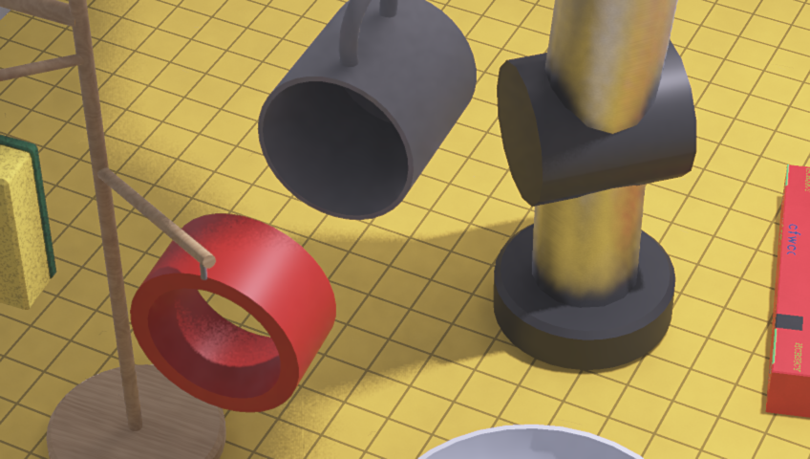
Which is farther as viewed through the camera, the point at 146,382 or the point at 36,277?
the point at 146,382

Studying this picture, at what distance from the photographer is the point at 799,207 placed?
1431 mm

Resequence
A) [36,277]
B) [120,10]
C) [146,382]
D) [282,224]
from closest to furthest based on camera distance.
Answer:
[36,277] < [146,382] < [282,224] < [120,10]

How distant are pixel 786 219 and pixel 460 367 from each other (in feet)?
0.78

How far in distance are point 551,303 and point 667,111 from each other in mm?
164

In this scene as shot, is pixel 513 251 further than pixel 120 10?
No

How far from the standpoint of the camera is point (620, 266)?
1352mm

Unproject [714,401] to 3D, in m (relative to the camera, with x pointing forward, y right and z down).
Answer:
(1.356, 0.192, 0.106)

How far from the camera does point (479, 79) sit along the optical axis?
159.0 cm

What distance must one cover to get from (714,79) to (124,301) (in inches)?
21.00

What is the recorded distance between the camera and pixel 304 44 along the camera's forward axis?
5.323 feet

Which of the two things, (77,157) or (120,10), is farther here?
(120,10)

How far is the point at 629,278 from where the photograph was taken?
1.37 metres

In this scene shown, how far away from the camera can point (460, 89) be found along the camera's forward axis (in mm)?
1200

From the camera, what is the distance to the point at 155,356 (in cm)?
115.4

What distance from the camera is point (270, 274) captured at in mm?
1107

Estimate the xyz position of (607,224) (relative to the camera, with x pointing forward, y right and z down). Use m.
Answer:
(1.321, 0.122, -0.003)

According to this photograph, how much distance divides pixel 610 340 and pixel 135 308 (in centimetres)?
34.8

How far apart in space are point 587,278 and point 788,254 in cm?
14.1

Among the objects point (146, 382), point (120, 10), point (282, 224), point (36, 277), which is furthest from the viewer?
point (120, 10)

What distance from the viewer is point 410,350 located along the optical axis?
4.562ft

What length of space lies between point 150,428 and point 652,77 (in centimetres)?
37.0

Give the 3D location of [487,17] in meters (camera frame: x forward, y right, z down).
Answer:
(1.645, 0.062, -0.159)
